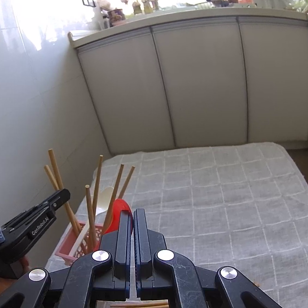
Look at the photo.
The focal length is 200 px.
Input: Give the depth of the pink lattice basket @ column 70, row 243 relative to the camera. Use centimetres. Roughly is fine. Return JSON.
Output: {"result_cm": 28}
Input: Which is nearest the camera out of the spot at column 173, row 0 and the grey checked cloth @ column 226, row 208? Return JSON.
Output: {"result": "grey checked cloth @ column 226, row 208"}
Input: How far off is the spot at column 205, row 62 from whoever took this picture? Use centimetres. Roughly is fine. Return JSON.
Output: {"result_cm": 81}
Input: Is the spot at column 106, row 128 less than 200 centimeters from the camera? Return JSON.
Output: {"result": true}
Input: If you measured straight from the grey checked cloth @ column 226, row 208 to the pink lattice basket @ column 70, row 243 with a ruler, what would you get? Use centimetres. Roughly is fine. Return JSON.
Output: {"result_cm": 31}
